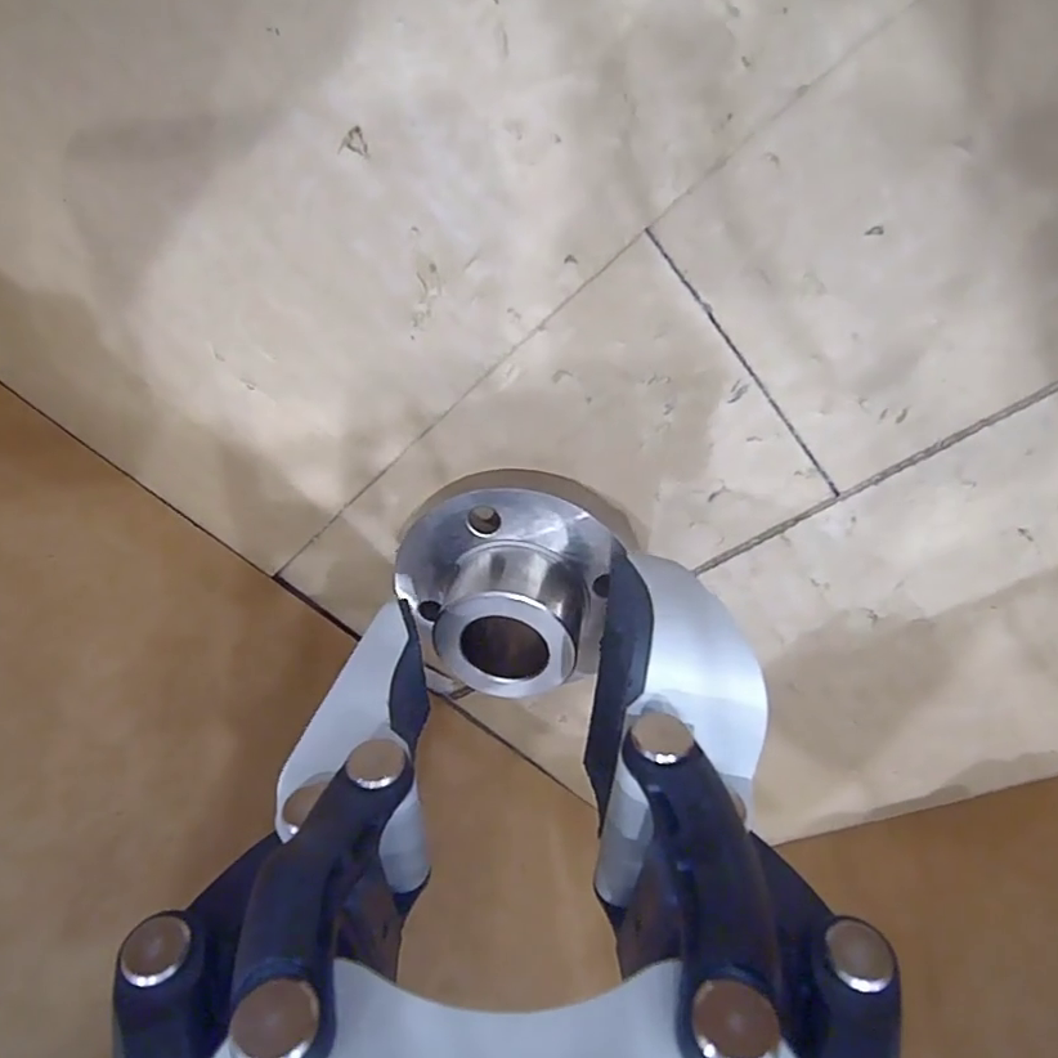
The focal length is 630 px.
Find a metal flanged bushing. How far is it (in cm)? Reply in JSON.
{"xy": [503, 561], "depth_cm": 12.2}
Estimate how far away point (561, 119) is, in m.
0.087
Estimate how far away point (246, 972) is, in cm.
6.1
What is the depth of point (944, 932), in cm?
16.0
